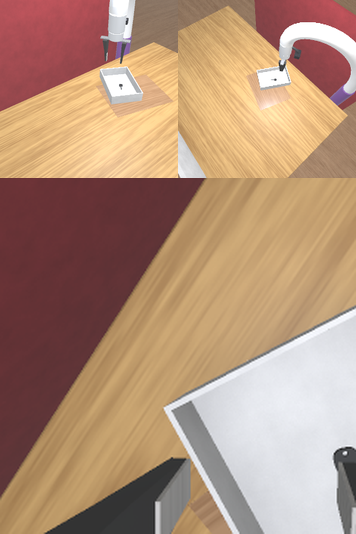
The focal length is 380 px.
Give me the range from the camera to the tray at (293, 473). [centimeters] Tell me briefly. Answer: It's roughly 26.3 cm from the lens.
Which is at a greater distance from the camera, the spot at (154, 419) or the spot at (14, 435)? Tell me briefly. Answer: The spot at (14, 435) lies farther out.
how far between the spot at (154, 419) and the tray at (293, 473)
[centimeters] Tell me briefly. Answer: About 10.8 cm.
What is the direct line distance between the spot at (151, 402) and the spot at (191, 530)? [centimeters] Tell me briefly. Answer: About 9.9 cm.
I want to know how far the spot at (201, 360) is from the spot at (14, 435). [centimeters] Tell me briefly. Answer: Somewhere around 96.7 cm.
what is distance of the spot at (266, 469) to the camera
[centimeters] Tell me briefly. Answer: Approximately 26.9 cm.
